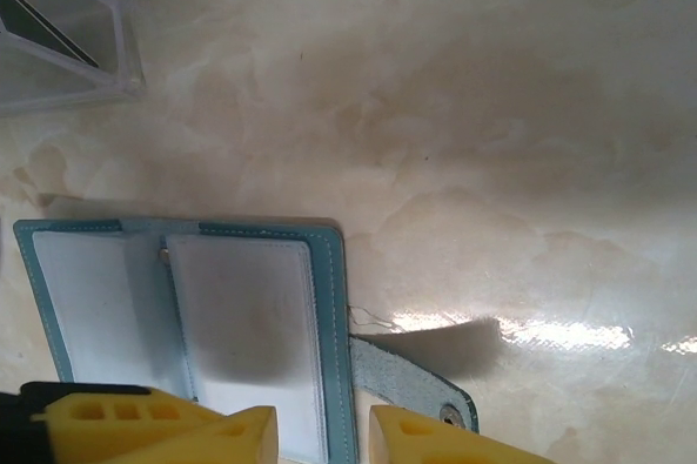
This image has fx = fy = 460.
Going by the hand-eye camera, the hand must shift toward the credit card at (33, 19) up.
Taken left-right from the claw, the credit card at (33, 19) is located 88 millimetres left.
Along the tool axis, the credit card at (33, 19) sits beyond the tool tip by 88 millimetres.
